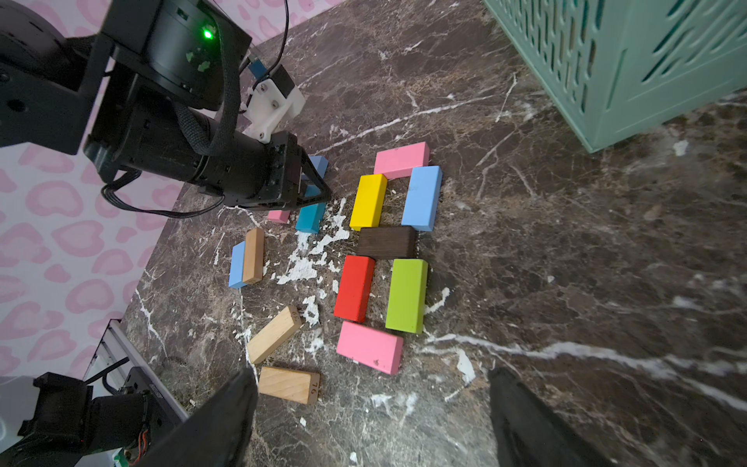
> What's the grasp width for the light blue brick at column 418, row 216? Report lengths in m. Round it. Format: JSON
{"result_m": 0.03}
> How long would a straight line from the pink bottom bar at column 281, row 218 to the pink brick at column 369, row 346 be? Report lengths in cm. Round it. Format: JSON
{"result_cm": 22}
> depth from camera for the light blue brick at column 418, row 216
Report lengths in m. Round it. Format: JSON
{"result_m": 0.25}
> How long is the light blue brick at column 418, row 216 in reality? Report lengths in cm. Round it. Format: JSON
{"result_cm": 6}
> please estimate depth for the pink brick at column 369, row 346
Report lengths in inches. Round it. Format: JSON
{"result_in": 9}
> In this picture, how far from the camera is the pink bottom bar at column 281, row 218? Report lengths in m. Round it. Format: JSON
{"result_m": 0.37}
